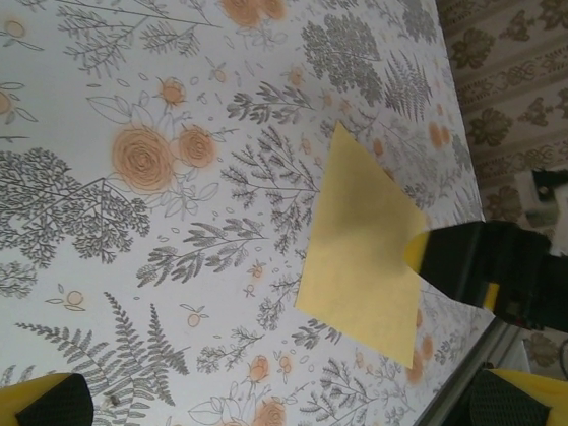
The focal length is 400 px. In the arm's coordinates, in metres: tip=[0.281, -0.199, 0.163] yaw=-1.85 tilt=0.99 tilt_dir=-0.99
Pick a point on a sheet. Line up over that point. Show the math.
Sheet: pixel (357, 254)
Spot straight below the gripper: (71, 364)
Error right in the picture ≈ 0.256 m
Error up in the picture ≈ 0.092 m
Picture right, in the arm's axes = (cos(yaw), sin(yaw)) = (cos(-1.85), sin(-1.85)) = (-0.276, -0.961)
Picture up, in the arm's axes = (-sin(yaw), cos(yaw)) = (0.961, -0.276)
Move = error right × picture right + error up × picture up = 0.256 × (-0.276, -0.961) + 0.092 × (0.961, -0.276) = (0.018, -0.271) m
New position = tip + move = (0.281, -0.199) + (0.018, -0.271) = (0.299, -0.470) m
Length of the move = √(0.018² + (-0.271)²) = 0.272 m
Lined up before moving (within 0.02 m)? 0.272 ≥ 0.02, so no
